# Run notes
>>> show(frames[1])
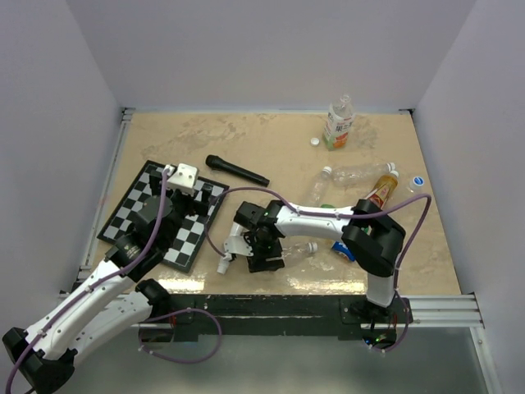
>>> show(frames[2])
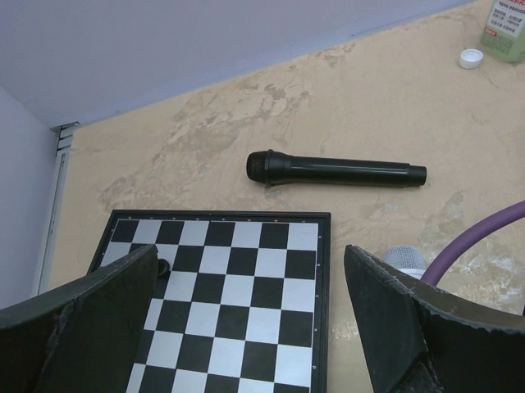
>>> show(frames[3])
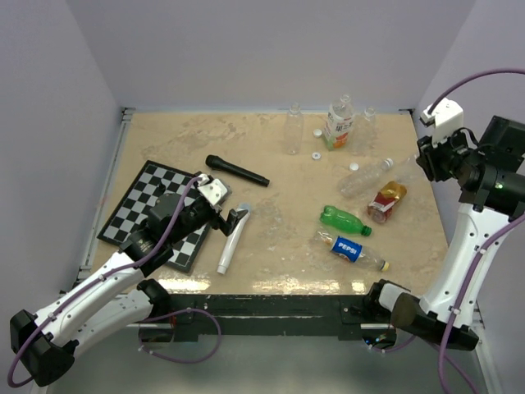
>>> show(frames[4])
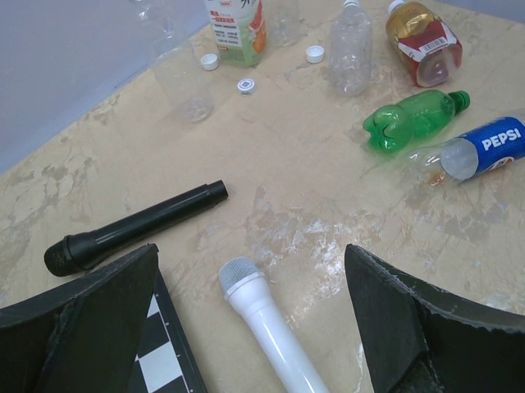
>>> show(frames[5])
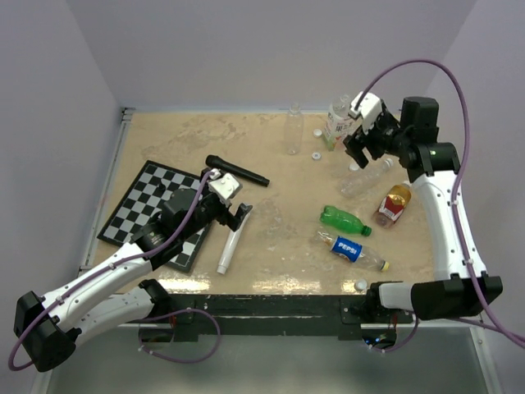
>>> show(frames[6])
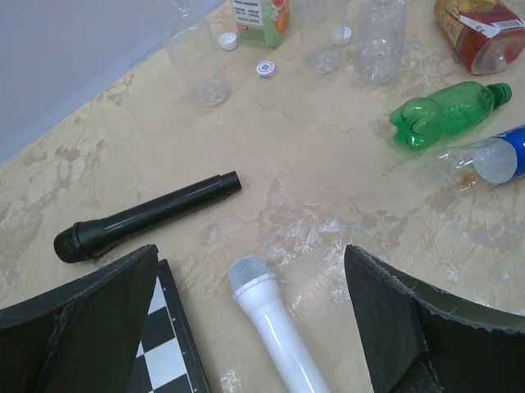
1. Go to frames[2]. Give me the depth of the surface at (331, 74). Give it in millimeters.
The surface at (331, 74) sits about 560 millimetres away.
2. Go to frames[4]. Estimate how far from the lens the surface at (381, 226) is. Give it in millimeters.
388 millimetres or so.
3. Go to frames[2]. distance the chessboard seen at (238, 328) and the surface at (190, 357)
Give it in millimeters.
Close to 60 millimetres.
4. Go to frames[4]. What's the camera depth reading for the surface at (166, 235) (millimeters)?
419 millimetres, roughly.
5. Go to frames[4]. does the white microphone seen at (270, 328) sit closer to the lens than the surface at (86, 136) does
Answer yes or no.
Yes
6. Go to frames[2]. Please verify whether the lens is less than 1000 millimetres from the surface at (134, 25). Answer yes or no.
Yes
